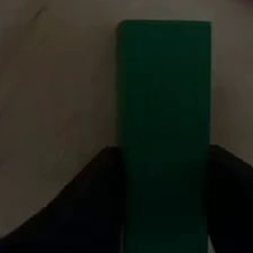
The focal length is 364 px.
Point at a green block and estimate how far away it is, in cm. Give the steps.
Pixel: (162, 85)
Edges: (123, 156), (206, 156)
Size in the image = 206 - 123 = 83 px
Actual size ~ 2.1 cm
Depth = focal length * actual size / size in the image = 364 * 2.1 / 83 = 9.2 cm
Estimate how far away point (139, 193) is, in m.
0.088
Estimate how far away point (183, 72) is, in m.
0.088
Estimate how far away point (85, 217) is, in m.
0.064
